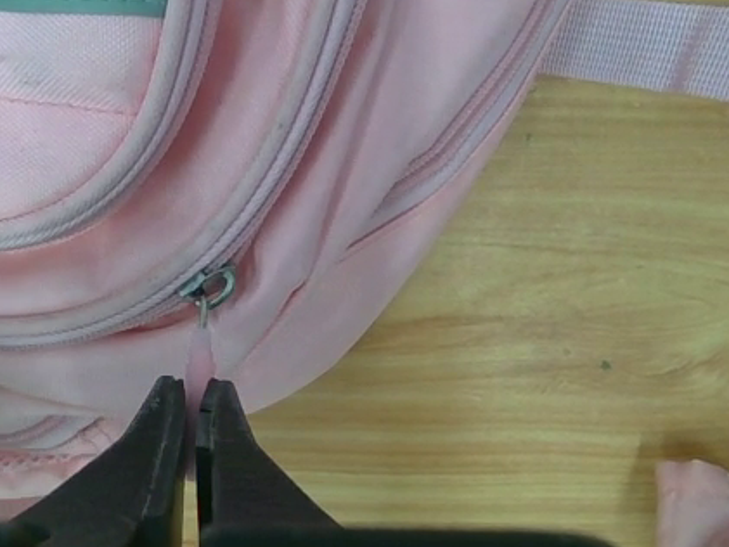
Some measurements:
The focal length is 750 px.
Q1. What is the depth value of the point at 537,450? Roughly is fine.
A1. approximately 28 centimeters

Q2. the point at 553,438 vs the point at 219,172, which is further away
A2. the point at 553,438

Q3. The point at 267,173 is how far from the camera? Roughly is fine.
A3. approximately 15 centimeters

Q4. Estimate the distance that separates the slider at 206,289 and the point at 219,172. Roughly is fine.
A4. approximately 3 centimeters

Q5. how far away is the slider at 206,289 from the camera in this shot
Roughly is fine.
A5. approximately 16 centimeters

